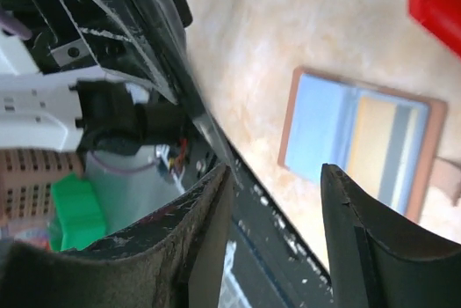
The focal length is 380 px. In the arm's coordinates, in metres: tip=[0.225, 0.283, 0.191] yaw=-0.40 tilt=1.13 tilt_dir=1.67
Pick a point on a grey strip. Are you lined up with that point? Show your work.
Grey strip: at (403, 112)
Going straight down, the gripper lands at: (456, 156)
Offset right in the picture ≈ -0.036 m
Offset up in the picture ≈ 0.034 m
Picture right, in the arm's axes = (cos(yaw), sin(yaw)) = (cos(-0.40), sin(-0.40)) = (0.921, -0.389)
Picture up, in the arm's axes = (-sin(yaw), cos(yaw)) = (0.389, 0.921)
Move = offset right × picture right + offset up × picture up = -0.036 × (0.921, -0.389) + 0.034 × (0.389, 0.921) = (-0.020, 0.045) m
Goal = tip + move = (0.225, 0.283) + (-0.020, 0.045) = (0.205, 0.328) m
Distance to move = √((-0.020)² + 0.045²) = 0.049 m
Lined up (within 0.02 m)? 0.049 ≥ 0.02, so no
